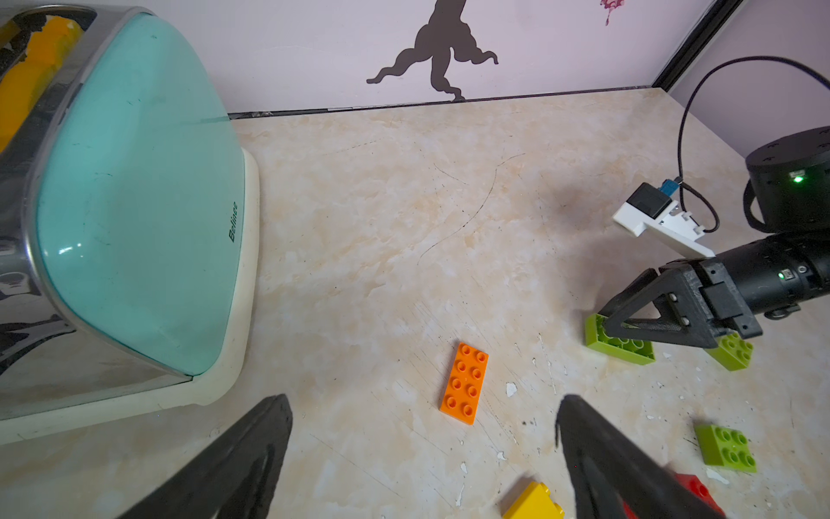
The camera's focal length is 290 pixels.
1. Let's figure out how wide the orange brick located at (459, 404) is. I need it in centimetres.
3.3 cm
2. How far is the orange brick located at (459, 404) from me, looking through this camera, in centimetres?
26.8 cm
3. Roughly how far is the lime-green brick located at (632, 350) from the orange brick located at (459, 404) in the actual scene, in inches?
8.0 in
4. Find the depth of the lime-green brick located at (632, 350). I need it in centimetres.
31.5 cm
